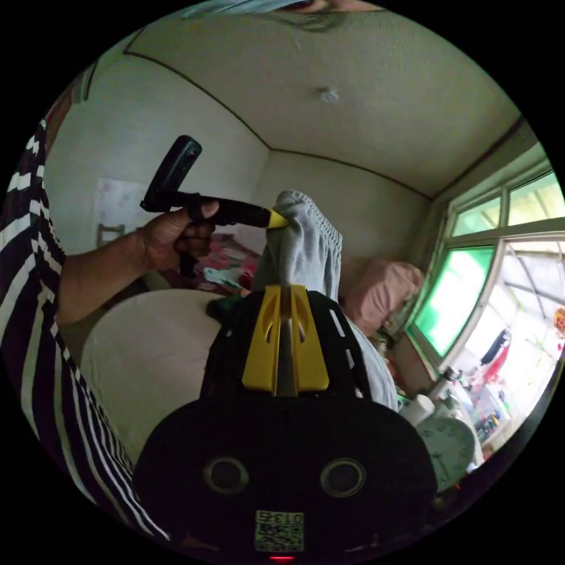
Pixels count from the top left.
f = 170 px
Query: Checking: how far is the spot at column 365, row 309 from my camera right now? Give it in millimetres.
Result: 2267 mm.
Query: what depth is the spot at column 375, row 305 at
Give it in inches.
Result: 87.2 in.
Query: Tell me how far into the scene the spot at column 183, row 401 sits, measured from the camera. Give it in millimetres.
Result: 525 mm.
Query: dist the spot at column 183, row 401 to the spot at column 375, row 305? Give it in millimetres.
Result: 2447 mm.
